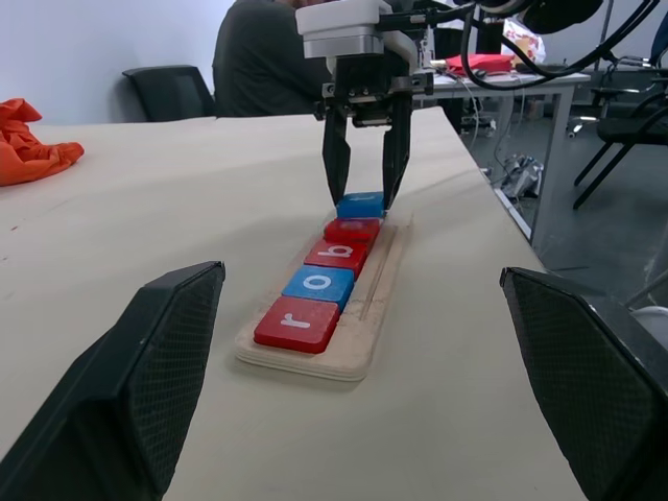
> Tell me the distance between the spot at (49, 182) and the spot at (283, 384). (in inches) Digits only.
18.1
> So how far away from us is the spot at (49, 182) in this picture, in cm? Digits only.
47.8
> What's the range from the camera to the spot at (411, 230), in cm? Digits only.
29.8
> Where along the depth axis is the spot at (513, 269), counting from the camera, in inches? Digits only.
3.8
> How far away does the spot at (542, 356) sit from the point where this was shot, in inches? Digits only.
3.3
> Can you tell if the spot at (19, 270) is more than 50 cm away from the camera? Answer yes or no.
no
